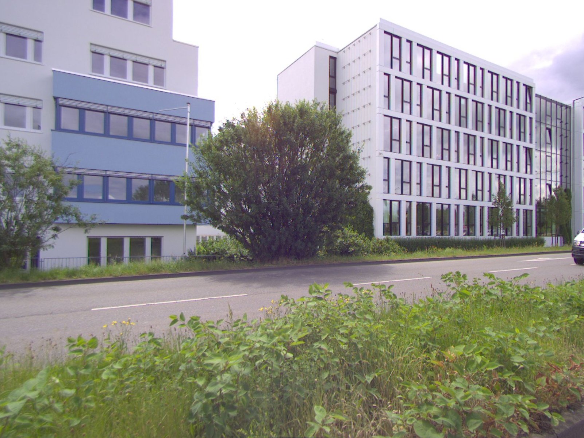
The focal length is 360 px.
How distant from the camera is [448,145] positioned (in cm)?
3527

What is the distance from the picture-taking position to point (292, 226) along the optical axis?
1315 cm

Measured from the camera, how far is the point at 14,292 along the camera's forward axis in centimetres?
769

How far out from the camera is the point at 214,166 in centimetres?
1178

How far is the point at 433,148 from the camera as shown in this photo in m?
34.1

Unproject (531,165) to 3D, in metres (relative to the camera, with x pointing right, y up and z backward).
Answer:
(28.53, 6.08, -42.73)

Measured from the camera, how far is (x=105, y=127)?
21.0 metres

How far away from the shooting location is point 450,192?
3524cm

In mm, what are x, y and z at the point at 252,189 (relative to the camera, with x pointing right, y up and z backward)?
(-1262, 919, -11638)

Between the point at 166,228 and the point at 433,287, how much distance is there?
61.0 feet

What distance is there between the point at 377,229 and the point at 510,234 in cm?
1807

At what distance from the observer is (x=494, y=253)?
60.5ft

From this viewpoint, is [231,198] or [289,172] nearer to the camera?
[231,198]

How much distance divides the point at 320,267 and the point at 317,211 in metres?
2.62

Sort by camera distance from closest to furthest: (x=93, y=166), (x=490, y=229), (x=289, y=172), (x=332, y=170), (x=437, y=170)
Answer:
1. (x=289, y=172)
2. (x=332, y=170)
3. (x=93, y=166)
4. (x=437, y=170)
5. (x=490, y=229)

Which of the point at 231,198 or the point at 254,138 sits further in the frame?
the point at 231,198

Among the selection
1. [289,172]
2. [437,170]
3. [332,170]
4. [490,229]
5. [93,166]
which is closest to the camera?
[289,172]

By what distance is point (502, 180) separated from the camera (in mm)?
39884

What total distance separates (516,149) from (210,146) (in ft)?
136

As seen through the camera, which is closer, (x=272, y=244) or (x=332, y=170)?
(x=272, y=244)

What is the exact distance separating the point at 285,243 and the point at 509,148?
38057 millimetres

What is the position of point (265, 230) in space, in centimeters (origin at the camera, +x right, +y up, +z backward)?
(-94, -38, -1280)

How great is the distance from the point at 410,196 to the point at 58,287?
95.8ft
